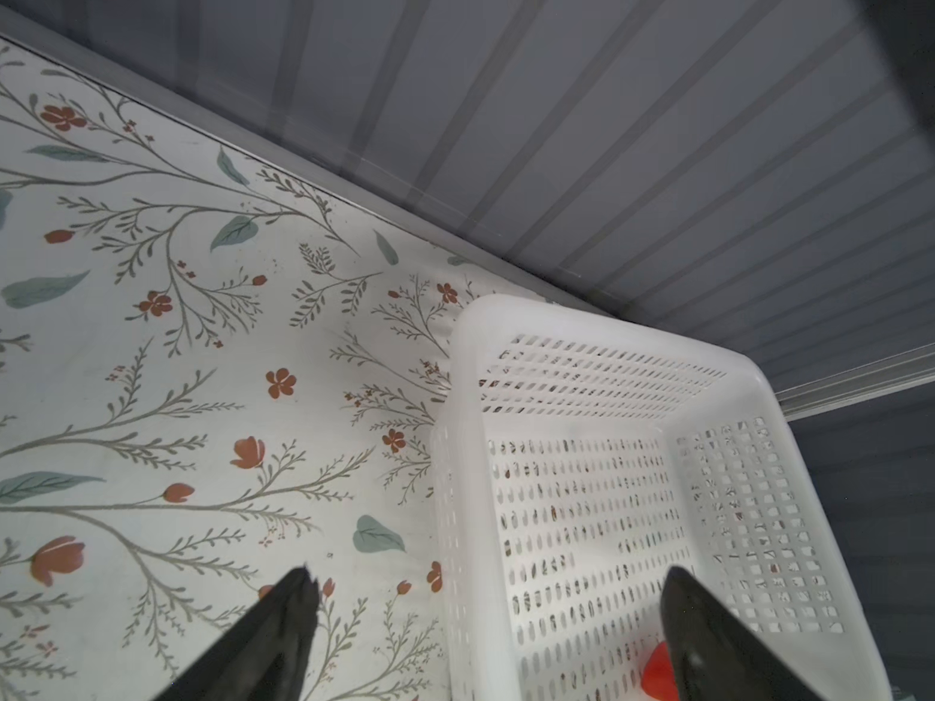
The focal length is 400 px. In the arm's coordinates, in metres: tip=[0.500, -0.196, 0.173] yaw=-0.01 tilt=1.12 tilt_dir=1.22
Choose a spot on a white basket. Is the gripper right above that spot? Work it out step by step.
White basket: pixel (619, 462)
Going straight down, the gripper lands at: (316, 604)
Error right in the picture ~ 0.246 m
Error up in the picture ~ 0.109 m
Picture right, in the arm's axes = (cos(yaw), sin(yaw)) = (cos(-0.01), sin(-0.01)) = (1.000, -0.010)
Picture up, in the arm's axes = (-sin(yaw), cos(yaw)) = (0.010, 1.000)
Move = error right * picture right + error up * picture up = 0.246 * (1.000, -0.010) + 0.109 * (0.010, 1.000) = (0.247, 0.107) m
New position = tip + move = (0.500, -0.196) + (0.247, 0.107) = (0.747, -0.089) m
Distance to move = sqrt(0.247**2 + 0.107**2) = 0.269 m
Lined up (within 0.02 m)? 0.269 >= 0.02, so no
